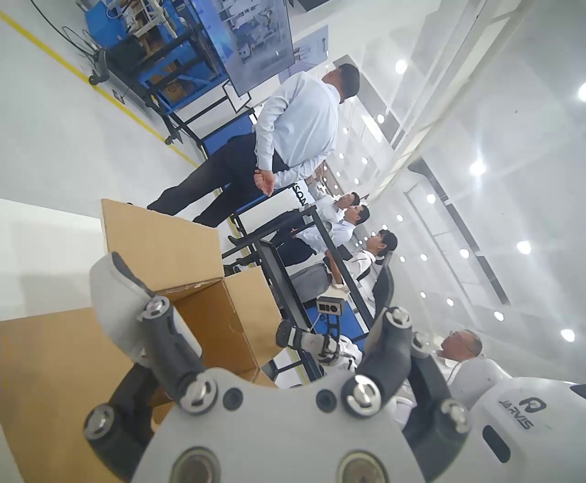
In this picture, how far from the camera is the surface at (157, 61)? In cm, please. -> 224.4 centimetres
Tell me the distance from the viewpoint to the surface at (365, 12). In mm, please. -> 2758 millimetres
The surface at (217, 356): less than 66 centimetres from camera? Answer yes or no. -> yes
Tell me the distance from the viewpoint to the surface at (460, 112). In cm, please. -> 419.8 centimetres
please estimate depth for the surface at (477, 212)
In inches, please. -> 177.6 inches
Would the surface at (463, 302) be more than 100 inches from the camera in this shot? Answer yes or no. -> yes
